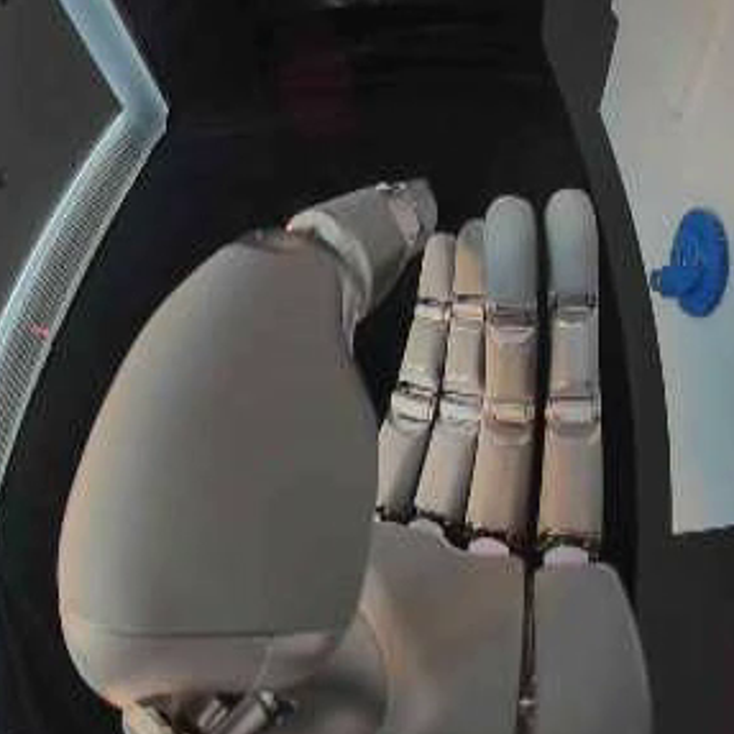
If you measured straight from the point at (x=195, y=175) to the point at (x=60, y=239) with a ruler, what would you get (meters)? Approximately 0.605 metres
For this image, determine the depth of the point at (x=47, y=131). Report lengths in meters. Approximately 0.860 metres
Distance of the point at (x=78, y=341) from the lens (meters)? Approximately 0.974 metres
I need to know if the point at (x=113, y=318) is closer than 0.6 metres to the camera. No
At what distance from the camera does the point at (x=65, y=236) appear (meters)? Approximately 0.983 metres
